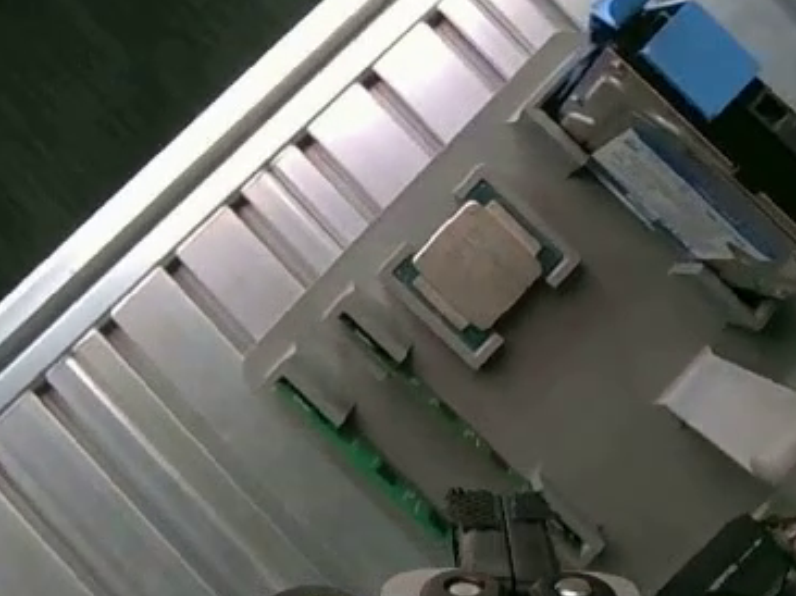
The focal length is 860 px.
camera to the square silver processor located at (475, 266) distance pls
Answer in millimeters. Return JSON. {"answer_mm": 356}
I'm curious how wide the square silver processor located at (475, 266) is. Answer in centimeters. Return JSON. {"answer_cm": 4.9}
